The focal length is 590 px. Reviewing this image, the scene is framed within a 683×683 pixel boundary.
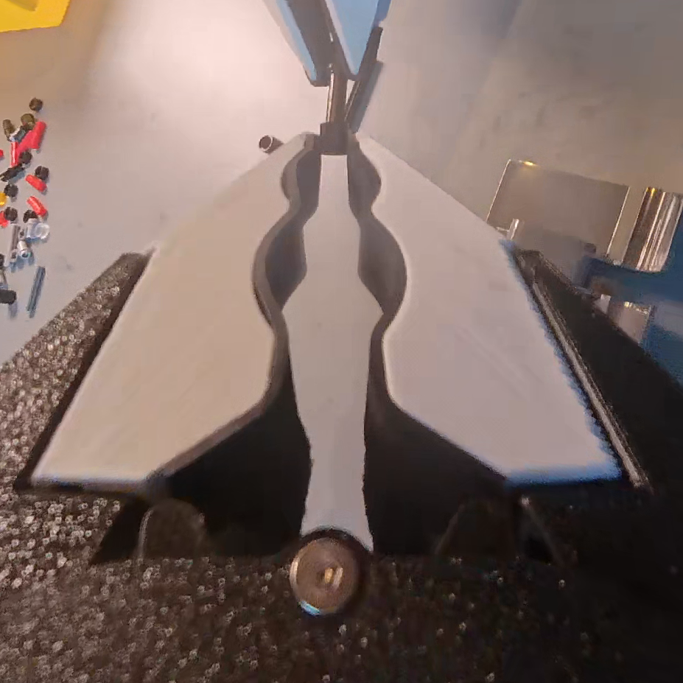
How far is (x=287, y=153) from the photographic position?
0.116 m

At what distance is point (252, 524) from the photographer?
21.4 centimetres

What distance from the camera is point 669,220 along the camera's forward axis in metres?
0.145

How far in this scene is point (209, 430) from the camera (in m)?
0.073

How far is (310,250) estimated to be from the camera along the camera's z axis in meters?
0.218

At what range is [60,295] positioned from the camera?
0.961ft

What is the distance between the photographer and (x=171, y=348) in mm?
82

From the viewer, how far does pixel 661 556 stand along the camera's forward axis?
2.52 inches

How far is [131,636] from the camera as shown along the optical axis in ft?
0.182
